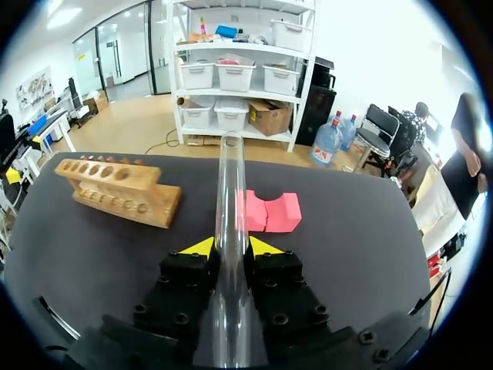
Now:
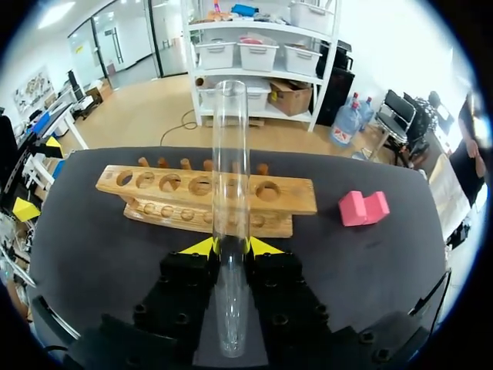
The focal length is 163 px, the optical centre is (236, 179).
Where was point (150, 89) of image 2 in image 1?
[143, 105]
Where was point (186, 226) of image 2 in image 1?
[101, 207]
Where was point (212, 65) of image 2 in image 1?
[193, 85]
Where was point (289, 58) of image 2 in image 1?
[266, 77]
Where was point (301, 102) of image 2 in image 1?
[279, 122]
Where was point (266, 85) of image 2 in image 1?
[245, 106]
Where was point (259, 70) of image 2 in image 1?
[236, 90]
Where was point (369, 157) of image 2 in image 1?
[350, 175]
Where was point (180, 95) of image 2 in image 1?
[169, 114]
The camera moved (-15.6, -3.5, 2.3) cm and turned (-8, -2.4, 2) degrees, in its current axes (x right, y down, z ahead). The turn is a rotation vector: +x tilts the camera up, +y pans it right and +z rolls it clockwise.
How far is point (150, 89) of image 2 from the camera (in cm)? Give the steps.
Same point in image 1: (143, 105)
Lens distortion: too large to triangulate
Depth ≈ 231.3 cm
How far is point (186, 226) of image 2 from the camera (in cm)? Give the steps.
Same point in image 1: (101, 207)
Lens distortion: too large to triangulate
Depth ≈ 19.7 cm
